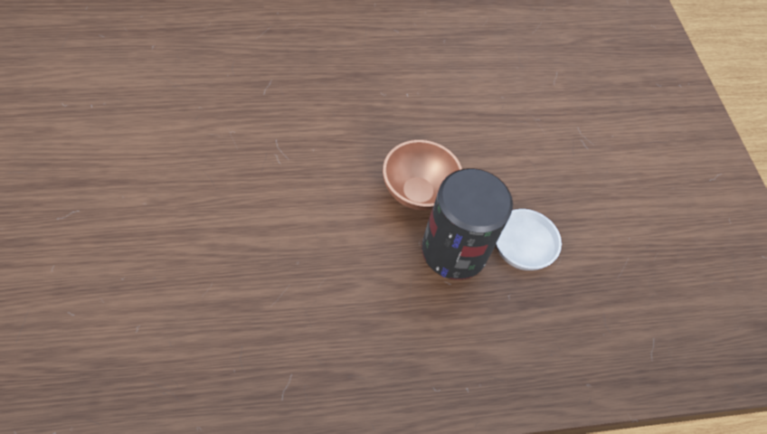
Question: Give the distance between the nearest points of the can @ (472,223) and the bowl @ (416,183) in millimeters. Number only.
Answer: 4

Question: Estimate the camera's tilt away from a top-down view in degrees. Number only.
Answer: 32

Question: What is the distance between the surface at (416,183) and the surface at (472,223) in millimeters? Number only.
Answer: 162

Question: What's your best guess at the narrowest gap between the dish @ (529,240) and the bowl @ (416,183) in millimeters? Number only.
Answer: 57

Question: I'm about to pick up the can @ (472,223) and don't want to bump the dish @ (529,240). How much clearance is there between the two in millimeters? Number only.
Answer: 8

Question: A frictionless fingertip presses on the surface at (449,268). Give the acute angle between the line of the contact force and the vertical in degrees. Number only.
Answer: 90

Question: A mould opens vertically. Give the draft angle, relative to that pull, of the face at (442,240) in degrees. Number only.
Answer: 0

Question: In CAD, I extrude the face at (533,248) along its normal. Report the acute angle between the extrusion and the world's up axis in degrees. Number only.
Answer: 0

